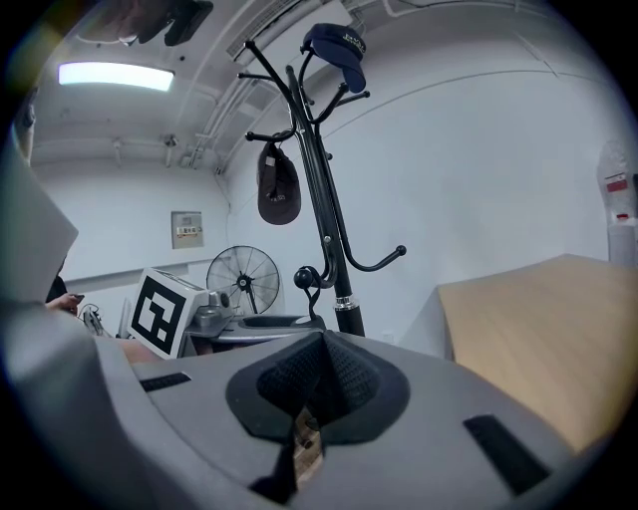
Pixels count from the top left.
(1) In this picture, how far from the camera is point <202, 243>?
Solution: About 205 cm.
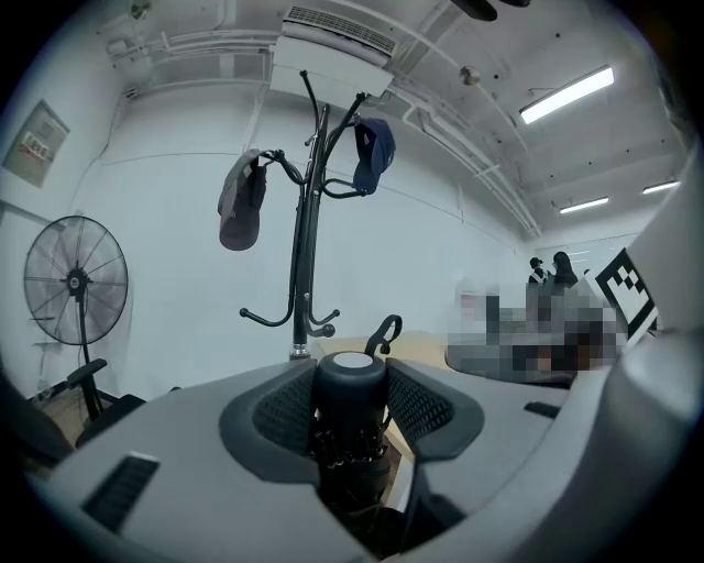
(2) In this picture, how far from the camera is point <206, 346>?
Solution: About 90 cm.
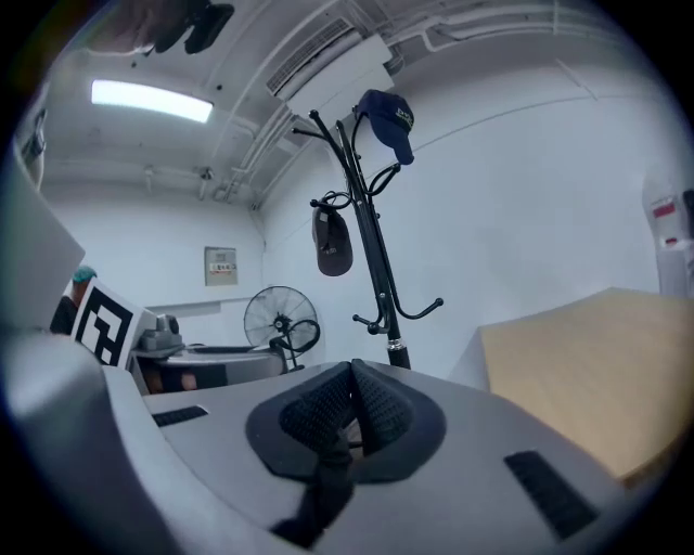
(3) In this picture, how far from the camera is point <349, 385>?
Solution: About 10 cm.
